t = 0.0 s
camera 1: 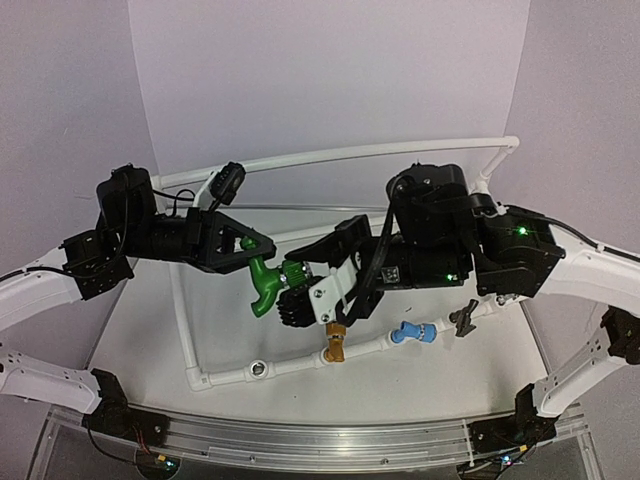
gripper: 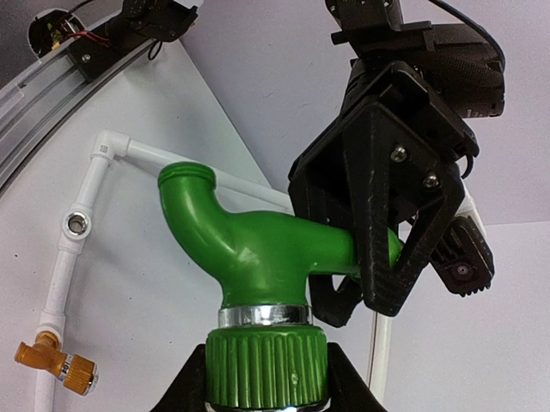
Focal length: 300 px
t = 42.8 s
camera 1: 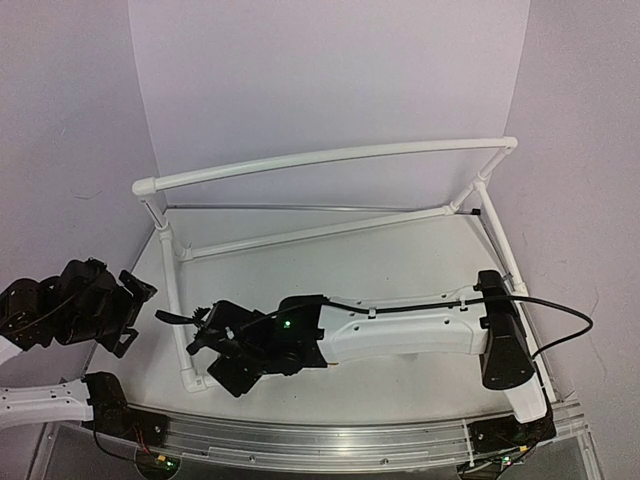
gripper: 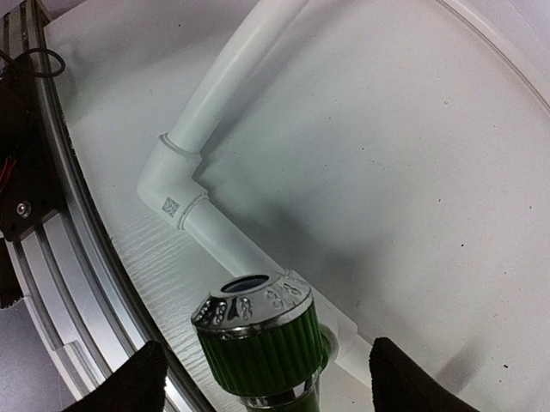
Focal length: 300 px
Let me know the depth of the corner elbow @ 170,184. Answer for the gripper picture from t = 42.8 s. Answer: 18.2 cm.
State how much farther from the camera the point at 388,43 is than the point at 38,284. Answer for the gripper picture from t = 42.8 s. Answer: 7.8 cm.
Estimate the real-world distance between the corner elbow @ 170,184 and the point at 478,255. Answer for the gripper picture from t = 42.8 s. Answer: 26.5 cm.
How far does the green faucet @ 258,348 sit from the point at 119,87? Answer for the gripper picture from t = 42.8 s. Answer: 25.4 cm.
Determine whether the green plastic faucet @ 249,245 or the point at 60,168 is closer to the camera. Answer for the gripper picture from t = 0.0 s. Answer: The green plastic faucet @ 249,245.
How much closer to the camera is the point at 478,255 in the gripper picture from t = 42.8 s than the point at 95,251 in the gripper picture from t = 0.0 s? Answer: 15.1 cm.
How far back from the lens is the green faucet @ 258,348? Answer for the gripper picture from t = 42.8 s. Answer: 7.2 cm.
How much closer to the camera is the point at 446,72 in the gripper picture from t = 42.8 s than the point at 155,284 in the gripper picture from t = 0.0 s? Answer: 20.4 cm.
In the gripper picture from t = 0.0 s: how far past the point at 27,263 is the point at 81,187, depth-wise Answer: 6.2 cm.
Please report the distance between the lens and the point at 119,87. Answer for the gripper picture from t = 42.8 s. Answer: 23.2 cm.
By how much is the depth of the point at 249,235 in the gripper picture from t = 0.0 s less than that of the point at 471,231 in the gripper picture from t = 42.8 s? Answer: 14.0 cm.
